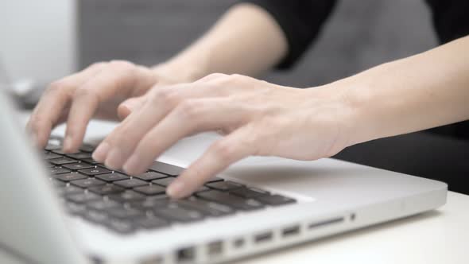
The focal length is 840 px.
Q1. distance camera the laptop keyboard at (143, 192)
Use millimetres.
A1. Around 591 mm

